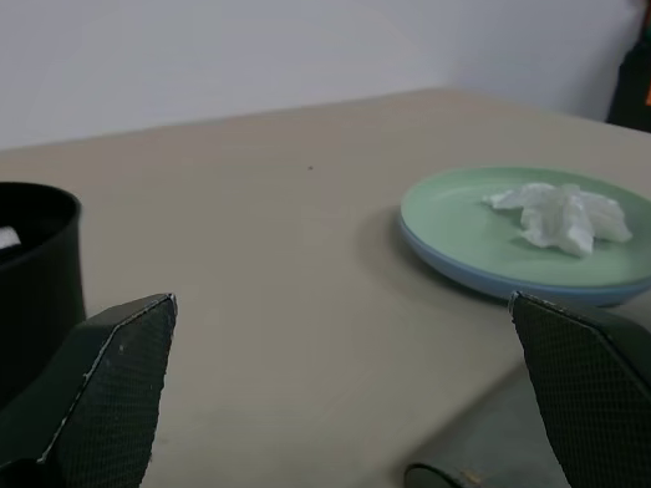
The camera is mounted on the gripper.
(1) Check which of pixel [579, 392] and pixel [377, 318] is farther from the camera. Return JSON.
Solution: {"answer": "pixel [377, 318]"}
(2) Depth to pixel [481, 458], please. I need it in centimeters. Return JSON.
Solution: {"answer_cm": 17.3}
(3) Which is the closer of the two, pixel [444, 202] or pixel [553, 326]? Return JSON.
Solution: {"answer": "pixel [553, 326]"}
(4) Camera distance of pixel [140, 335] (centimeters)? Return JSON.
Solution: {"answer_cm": 8.0}
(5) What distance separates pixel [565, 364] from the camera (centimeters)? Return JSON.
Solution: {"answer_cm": 8.4}
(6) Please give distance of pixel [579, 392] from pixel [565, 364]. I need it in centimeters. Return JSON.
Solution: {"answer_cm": 0.6}
